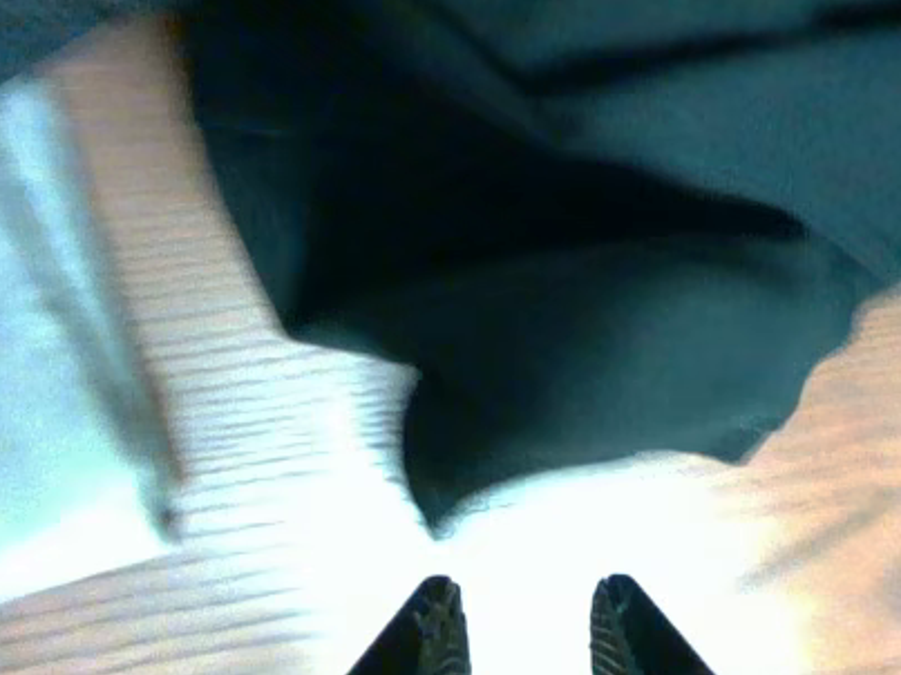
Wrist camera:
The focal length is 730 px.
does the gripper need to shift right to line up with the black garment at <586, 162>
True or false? True.
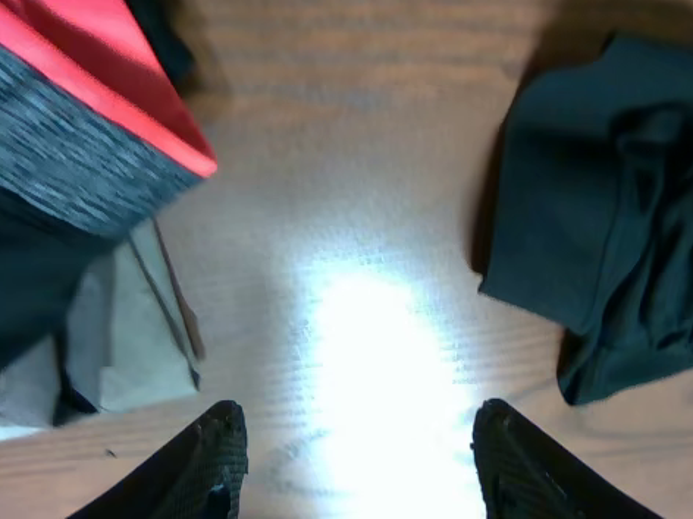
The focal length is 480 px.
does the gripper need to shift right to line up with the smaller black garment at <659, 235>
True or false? True.
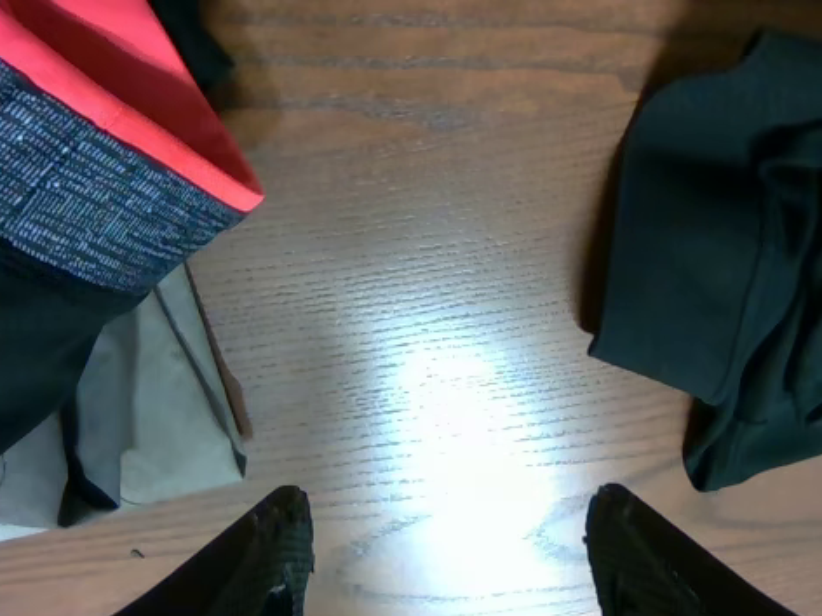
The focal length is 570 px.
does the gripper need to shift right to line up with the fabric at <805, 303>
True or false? True.
